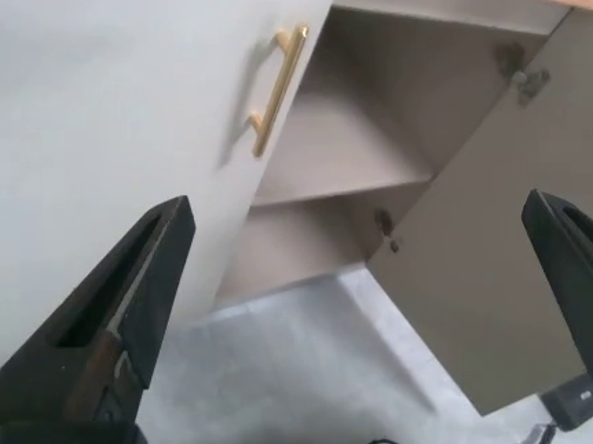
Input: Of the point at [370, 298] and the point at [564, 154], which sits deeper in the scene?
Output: the point at [370, 298]
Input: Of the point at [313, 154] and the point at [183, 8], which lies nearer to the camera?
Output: the point at [183, 8]
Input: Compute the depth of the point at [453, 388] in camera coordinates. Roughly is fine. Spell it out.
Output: one thousand fifteen millimetres
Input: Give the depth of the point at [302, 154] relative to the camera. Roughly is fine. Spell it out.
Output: seven hundred thirteen millimetres
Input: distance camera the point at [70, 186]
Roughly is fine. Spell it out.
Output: four hundred twenty-three millimetres
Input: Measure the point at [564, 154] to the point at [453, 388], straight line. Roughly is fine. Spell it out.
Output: six hundred thirty-five millimetres
